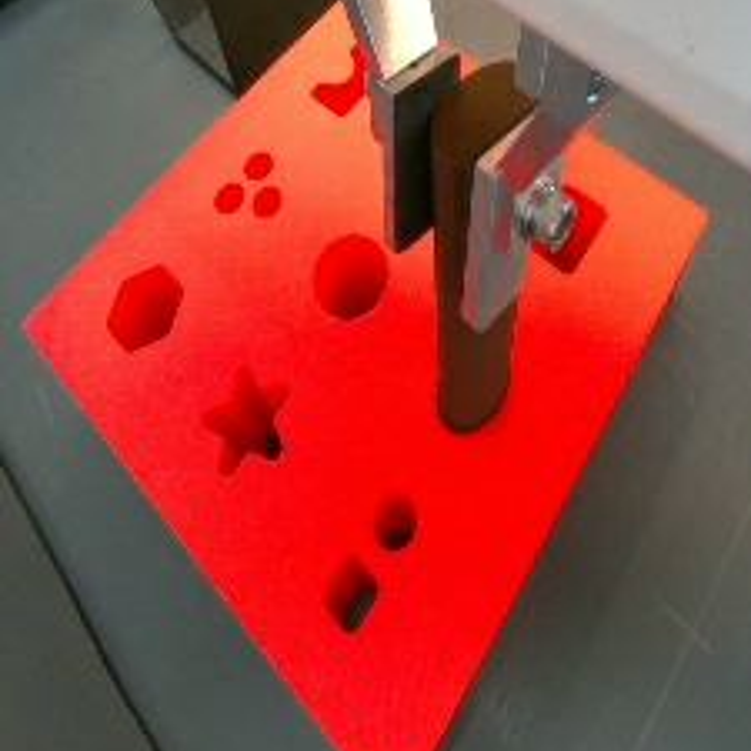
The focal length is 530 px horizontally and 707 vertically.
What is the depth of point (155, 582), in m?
0.24
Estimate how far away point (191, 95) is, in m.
0.37
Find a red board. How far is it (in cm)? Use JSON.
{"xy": [519, 589], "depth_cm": 18.4}
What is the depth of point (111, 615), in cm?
23.7
